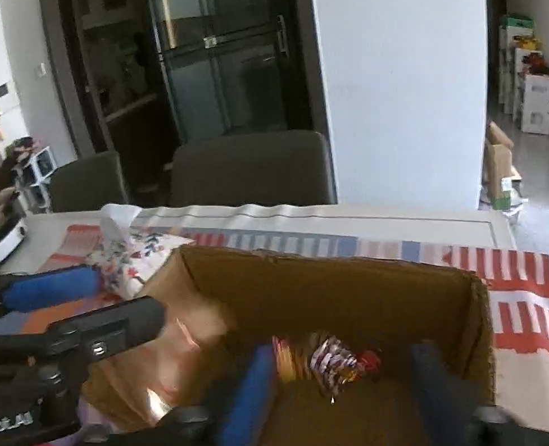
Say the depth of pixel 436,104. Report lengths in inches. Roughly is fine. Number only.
43
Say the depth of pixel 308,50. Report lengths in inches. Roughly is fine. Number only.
45
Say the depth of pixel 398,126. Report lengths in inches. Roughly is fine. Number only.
47
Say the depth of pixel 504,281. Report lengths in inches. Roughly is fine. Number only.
14
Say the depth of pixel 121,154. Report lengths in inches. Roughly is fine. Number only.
87
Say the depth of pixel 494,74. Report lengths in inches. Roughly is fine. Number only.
127
